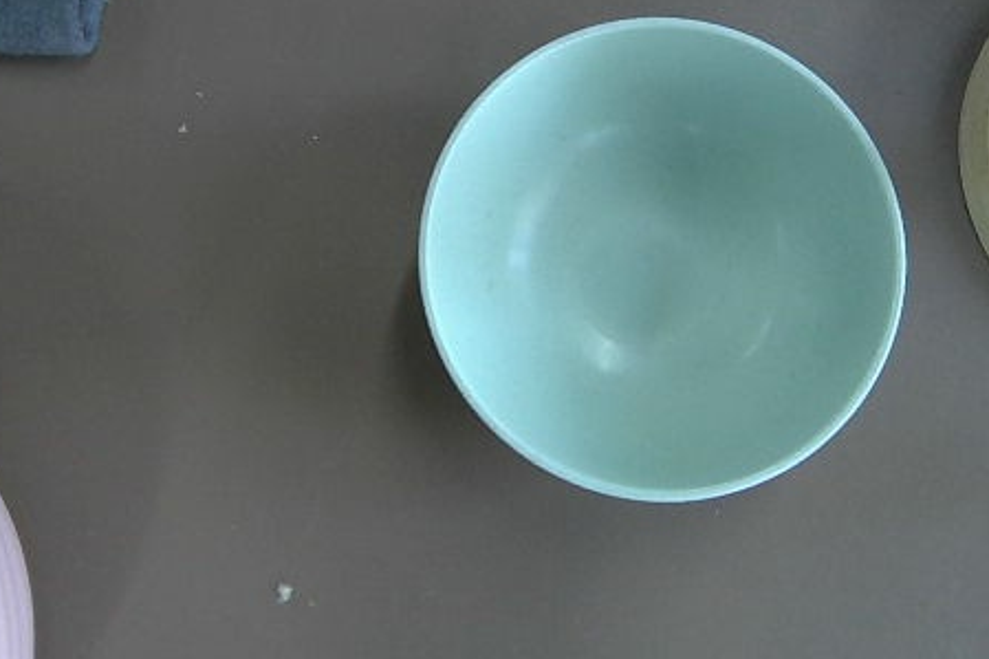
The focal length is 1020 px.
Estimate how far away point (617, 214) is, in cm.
33.2
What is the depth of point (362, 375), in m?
0.336
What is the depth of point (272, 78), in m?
0.354
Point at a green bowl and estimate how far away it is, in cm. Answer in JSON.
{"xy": [659, 243], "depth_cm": 33.1}
